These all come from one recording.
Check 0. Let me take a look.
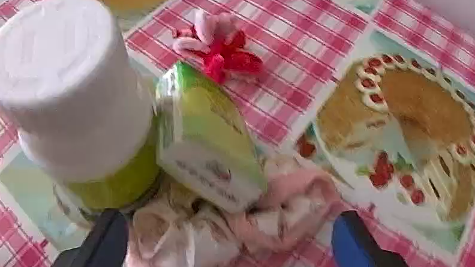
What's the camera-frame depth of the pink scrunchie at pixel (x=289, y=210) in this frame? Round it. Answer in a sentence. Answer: It's 16 centimetres away.
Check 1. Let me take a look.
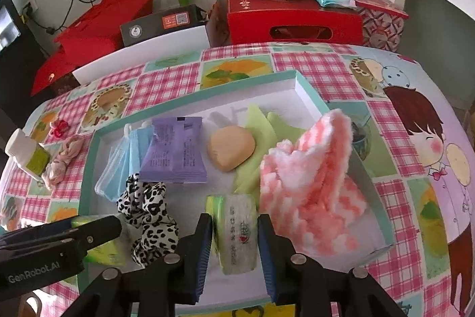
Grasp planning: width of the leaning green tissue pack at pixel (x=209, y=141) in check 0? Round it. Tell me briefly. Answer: About 6 centimetres.
